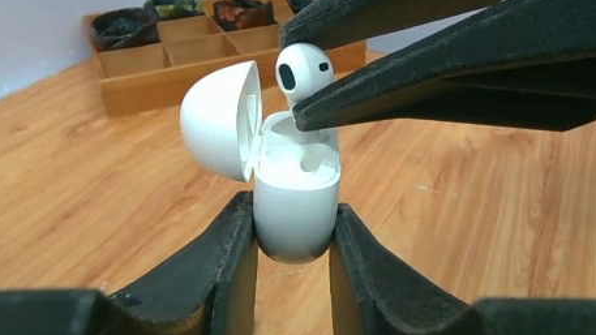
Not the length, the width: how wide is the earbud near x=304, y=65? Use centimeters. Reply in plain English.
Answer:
The earbud near x=304, y=65 is approximately 1.4 centimeters in width.
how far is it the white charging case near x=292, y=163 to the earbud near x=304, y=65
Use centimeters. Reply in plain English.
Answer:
The white charging case near x=292, y=163 and the earbud near x=304, y=65 are 2.4 centimeters apart.
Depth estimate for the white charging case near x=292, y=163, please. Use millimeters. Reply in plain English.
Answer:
From the viewpoint of this photo, the white charging case near x=292, y=163 is 117 millimeters away.
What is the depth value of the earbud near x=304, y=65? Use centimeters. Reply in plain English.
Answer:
From the viewpoint of this photo, the earbud near x=304, y=65 is 12.1 centimeters away.
